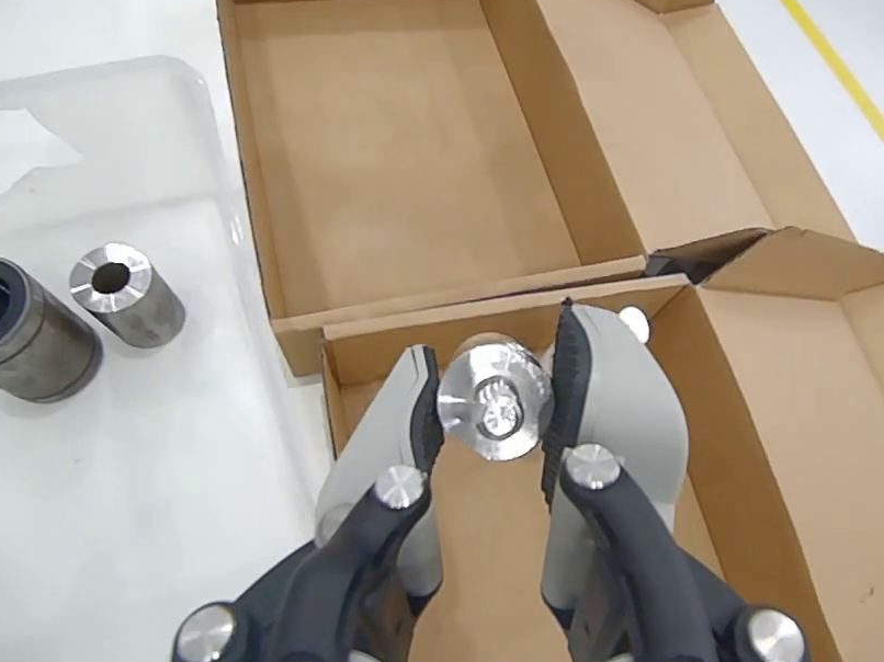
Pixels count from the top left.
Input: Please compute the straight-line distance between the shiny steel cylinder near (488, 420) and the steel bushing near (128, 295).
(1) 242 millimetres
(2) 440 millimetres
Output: 1
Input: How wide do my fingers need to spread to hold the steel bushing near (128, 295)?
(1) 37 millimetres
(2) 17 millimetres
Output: 1
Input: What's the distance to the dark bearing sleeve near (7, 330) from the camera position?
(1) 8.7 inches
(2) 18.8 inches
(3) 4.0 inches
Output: 1
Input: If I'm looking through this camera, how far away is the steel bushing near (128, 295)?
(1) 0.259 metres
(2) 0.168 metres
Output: 1
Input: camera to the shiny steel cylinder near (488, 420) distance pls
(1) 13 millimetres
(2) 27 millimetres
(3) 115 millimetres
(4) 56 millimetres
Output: 3
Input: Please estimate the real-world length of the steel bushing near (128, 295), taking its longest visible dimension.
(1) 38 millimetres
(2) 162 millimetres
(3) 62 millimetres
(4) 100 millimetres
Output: 3
